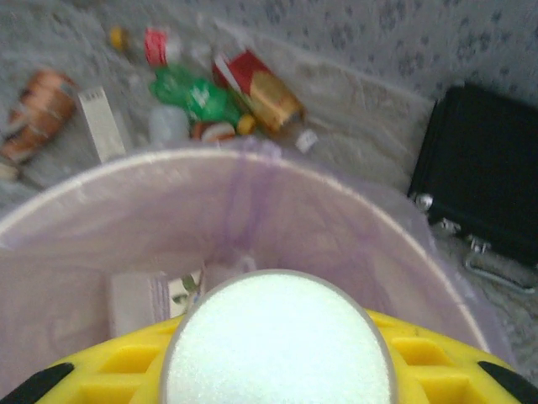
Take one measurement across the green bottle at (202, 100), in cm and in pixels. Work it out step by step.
True size ≈ 15.9 cm
Endpoints: (155, 76), (253, 128)
Size in the image = √((253 − 155)² + (128 − 76)²) = 111 px
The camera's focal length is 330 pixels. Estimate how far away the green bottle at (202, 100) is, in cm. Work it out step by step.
Distance = focal length × true size / size in the image = 330 × 15.9 / 111 = 47.3 cm
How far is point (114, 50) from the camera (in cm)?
52.9
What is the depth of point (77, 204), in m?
0.158
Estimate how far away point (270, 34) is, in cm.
55.9
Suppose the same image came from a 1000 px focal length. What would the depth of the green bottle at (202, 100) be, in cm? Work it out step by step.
Distance = focal length × true size / size in the image = 1000 × 15.9 / 111 = 143.2 cm
